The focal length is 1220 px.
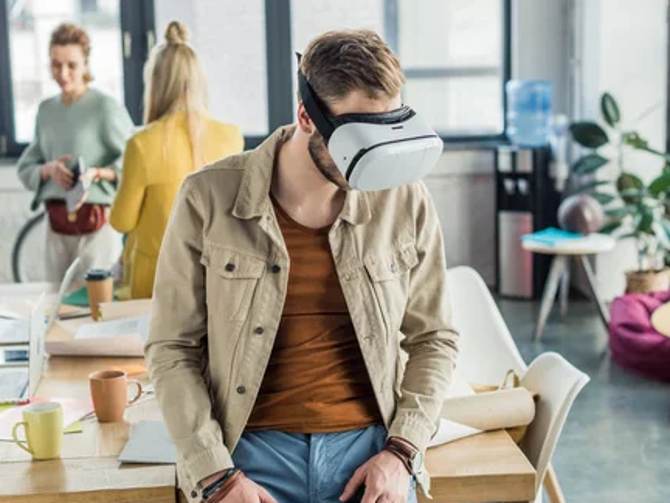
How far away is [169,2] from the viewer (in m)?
7.56

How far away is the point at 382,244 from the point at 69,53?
10.3ft

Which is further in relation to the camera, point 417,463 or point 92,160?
point 92,160

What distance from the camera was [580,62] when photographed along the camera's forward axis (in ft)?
24.3

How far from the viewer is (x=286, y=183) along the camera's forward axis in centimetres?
223

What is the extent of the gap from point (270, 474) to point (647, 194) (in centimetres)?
473

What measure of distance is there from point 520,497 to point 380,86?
31.3 inches

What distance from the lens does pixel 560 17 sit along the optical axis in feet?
25.0

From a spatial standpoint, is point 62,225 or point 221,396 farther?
point 62,225

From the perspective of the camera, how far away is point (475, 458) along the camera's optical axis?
2.31 metres

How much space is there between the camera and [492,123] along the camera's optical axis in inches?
312

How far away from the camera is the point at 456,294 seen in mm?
3668

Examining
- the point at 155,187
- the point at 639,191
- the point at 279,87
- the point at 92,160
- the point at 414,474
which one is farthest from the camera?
the point at 279,87

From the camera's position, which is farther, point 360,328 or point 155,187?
point 155,187

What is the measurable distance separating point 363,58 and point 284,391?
609mm

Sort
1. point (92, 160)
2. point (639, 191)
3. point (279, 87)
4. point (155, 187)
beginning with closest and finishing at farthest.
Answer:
point (155, 187) < point (92, 160) < point (639, 191) < point (279, 87)

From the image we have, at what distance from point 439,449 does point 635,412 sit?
2960 mm

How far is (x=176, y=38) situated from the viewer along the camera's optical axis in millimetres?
3982

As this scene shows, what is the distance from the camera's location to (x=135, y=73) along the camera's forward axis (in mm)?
7482

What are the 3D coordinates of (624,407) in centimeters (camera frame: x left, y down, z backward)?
(-122, 66, -518)

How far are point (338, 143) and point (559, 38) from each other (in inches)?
232

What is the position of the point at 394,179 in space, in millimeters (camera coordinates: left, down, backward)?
(-99, -120, -2033)

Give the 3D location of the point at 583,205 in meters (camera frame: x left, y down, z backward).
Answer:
(-1.31, -0.24, -6.44)
